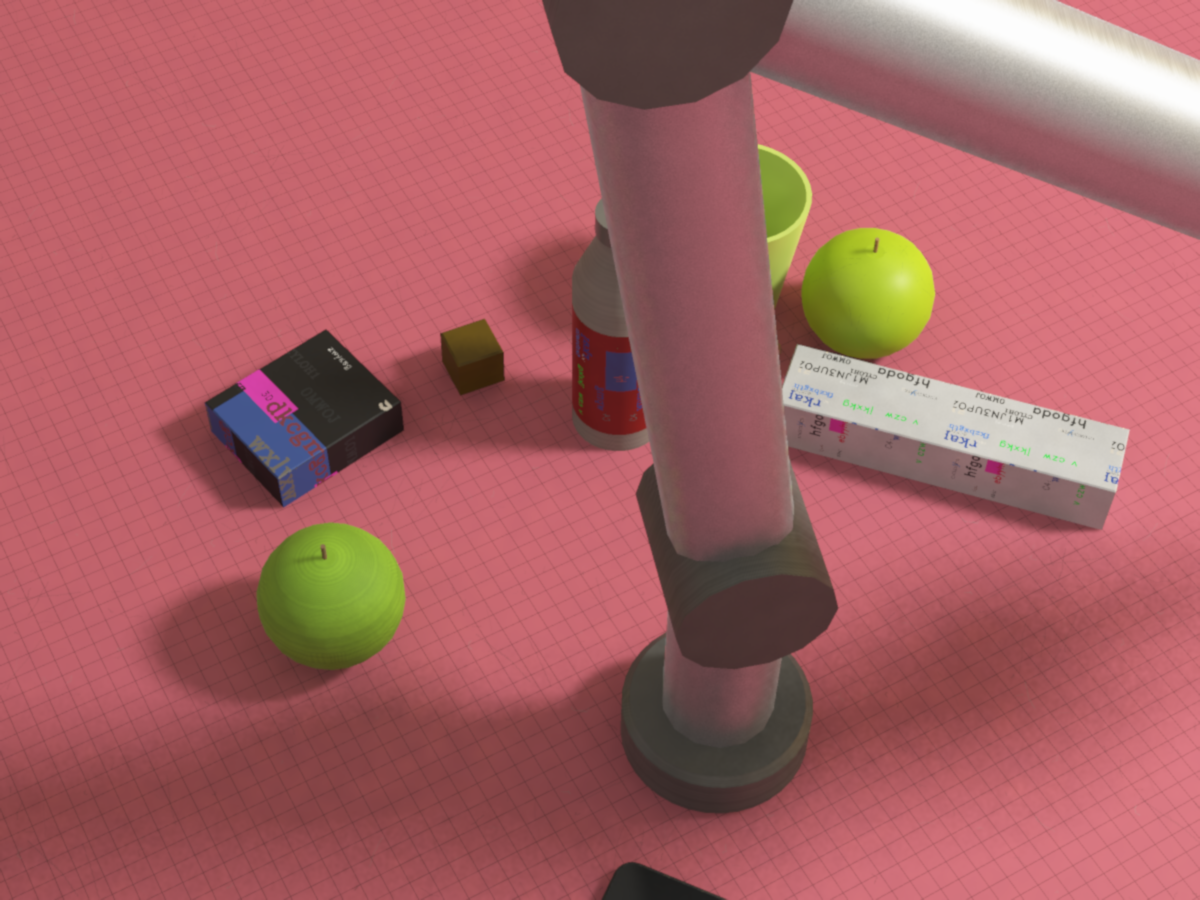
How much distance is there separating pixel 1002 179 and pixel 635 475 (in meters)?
0.337

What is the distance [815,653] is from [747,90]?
468mm

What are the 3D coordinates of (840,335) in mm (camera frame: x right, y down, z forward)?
(138, -66, 1148)

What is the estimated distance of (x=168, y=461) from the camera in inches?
44.58

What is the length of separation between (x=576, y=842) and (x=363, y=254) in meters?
0.419

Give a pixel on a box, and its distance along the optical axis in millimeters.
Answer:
[305, 417], 1117 millimeters

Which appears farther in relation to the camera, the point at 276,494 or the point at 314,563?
the point at 276,494

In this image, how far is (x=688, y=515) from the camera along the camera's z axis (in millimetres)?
833

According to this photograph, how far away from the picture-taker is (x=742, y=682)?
93.8cm

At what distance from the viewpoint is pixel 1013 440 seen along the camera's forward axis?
1102mm

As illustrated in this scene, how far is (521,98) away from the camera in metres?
1.319

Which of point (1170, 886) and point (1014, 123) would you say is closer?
point (1014, 123)

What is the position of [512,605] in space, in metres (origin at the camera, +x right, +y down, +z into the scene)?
(-0.047, 0.084, 1.076)

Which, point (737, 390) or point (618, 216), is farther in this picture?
point (737, 390)

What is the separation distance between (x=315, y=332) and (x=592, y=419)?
0.187 m

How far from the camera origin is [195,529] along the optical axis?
1104 millimetres

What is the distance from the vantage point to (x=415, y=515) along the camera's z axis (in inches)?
43.76

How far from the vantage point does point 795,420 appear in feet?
3.685
